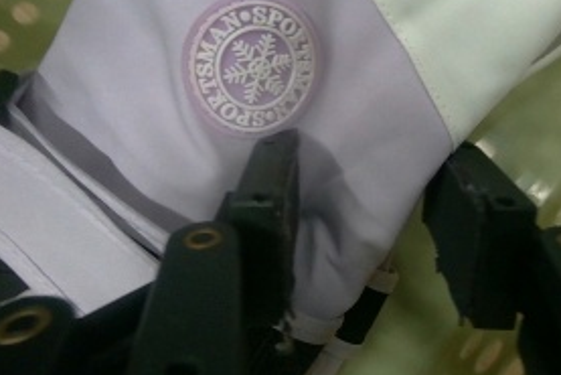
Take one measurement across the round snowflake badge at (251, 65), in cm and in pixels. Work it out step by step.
Real span ≈ 2.5 cm
Edges: (187, 65), (314, 65)
Apparent span = 314 - 187 = 127 px
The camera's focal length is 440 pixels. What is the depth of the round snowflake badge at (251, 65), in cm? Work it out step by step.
Distance = focal length * real span / apparent span = 440 * 2.5 / 127 = 8.7 cm
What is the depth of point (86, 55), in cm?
9.1
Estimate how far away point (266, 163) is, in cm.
8.6
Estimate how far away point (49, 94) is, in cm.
9.4
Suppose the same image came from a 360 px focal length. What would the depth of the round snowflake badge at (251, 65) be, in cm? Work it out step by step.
Distance = focal length * real span / apparent span = 360 * 2.5 / 127 = 7.1 cm
